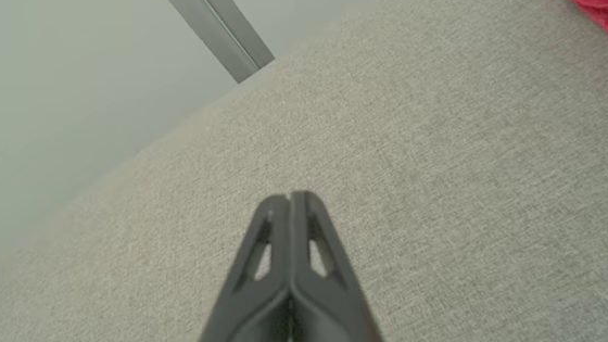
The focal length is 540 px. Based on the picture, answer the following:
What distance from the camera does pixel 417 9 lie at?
387mm

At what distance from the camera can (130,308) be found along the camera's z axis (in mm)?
320

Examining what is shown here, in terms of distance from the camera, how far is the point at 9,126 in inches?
32.31

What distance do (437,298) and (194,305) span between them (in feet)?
0.445

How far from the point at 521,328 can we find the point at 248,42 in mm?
674

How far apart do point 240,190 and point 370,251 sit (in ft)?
0.388

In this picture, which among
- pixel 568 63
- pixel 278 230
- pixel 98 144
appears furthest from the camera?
pixel 98 144

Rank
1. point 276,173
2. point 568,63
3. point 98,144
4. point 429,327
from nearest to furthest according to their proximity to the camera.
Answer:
1. point 429,327
2. point 568,63
3. point 276,173
4. point 98,144

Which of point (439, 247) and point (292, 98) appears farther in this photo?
point (292, 98)

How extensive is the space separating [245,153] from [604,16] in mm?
223

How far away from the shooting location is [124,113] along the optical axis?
83.1 cm

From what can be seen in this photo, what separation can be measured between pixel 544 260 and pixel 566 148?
0.176 ft

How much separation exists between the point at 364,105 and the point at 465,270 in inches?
5.49

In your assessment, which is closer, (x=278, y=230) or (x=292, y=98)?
(x=278, y=230)

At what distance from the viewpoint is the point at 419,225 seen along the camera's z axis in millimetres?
244

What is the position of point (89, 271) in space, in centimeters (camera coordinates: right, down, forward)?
(-15.7, 7.5, 38.5)

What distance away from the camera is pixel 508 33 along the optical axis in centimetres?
30.3

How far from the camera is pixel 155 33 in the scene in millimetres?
767

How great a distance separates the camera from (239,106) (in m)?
0.448

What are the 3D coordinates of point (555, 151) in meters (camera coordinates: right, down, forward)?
(0.106, -0.008, 0.232)

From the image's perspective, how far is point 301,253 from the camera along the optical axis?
0.087 metres

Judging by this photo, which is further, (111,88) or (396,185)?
(111,88)

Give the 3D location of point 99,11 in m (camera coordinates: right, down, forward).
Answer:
(-0.289, -0.225, 0.739)
